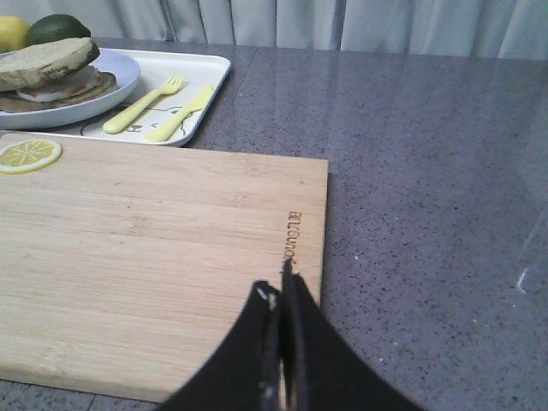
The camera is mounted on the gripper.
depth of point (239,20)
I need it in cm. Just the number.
70.5
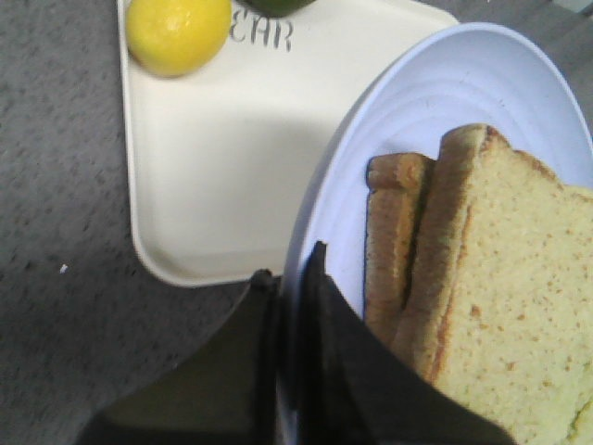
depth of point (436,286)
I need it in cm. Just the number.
15.8
